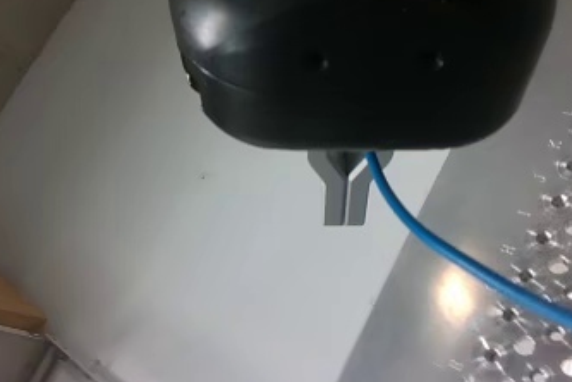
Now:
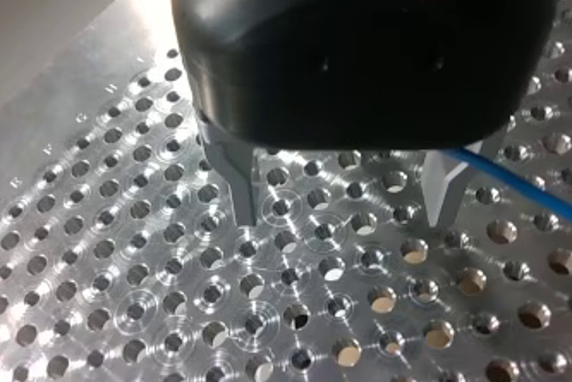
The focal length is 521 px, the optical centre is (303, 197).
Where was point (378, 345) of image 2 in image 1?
out of view
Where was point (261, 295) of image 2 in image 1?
out of view
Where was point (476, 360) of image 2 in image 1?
out of view
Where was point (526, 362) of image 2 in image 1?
out of view
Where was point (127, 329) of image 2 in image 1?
out of view
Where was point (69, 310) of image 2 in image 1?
out of view
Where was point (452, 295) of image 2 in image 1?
out of view
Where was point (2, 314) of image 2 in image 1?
out of view
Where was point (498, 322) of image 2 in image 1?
out of view
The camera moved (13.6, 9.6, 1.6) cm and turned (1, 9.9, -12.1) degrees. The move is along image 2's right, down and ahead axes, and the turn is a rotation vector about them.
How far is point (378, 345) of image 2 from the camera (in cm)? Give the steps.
Match in image 1: out of view, so can't triangulate
Estimated depth ≈ 16.2 cm
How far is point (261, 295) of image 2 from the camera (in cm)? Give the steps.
Match in image 1: out of view, so can't triangulate
Estimated depth ≈ 17.9 cm
